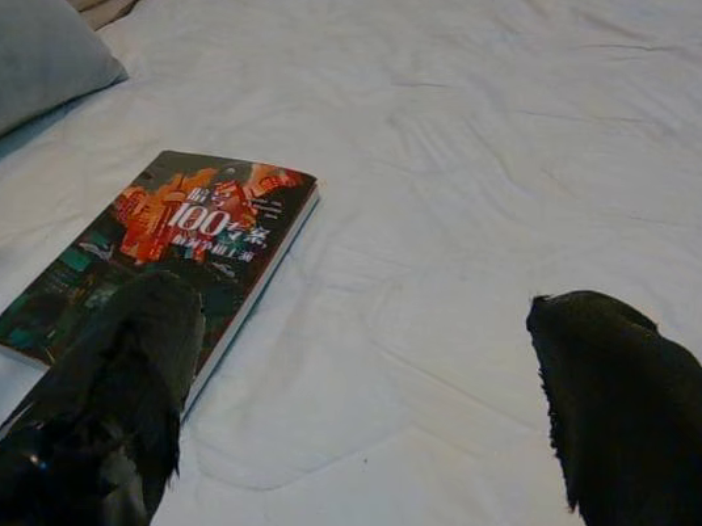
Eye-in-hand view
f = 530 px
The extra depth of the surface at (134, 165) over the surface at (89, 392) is 0.38 m.
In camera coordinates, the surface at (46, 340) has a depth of 0.31 m.
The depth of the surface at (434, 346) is 0.31 m.
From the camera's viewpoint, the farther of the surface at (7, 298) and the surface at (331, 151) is the surface at (331, 151).
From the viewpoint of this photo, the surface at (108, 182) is 0.43 m away.
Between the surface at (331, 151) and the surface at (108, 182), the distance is 0.19 m.
